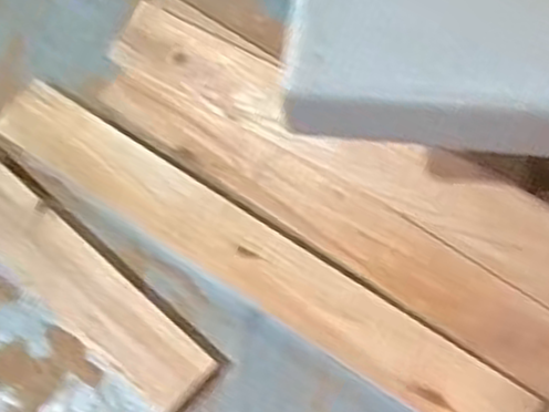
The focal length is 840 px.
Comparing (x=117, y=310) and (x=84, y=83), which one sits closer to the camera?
(x=117, y=310)

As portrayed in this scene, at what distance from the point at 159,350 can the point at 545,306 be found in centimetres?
30.4

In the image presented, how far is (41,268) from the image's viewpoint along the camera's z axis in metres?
0.694

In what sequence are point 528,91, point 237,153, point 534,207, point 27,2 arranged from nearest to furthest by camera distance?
point 528,91 → point 534,207 → point 237,153 → point 27,2

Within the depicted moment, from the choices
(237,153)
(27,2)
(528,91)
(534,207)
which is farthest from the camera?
(27,2)

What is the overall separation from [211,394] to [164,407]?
39mm

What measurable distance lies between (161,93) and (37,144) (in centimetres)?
11.4

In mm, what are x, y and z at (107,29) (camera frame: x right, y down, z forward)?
(-153, -163, 790)

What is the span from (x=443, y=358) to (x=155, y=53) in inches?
13.97

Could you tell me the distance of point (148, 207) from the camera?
0.710 metres

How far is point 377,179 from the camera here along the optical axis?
68.8cm

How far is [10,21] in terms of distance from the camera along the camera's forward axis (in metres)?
0.807

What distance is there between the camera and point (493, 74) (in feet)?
1.537

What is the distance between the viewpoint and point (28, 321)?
0.702 meters

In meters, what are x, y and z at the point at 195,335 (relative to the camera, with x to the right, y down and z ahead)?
(-0.063, 0.103, 0.678)

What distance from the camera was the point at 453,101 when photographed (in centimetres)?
46.6

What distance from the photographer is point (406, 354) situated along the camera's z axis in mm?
649

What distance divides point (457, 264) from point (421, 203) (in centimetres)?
5.7

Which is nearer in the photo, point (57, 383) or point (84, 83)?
point (57, 383)

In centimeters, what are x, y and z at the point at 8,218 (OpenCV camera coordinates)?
(-21.9, 1.1, 71.0)

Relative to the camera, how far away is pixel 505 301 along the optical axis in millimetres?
659

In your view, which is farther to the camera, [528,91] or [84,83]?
[84,83]

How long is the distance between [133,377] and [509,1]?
393mm
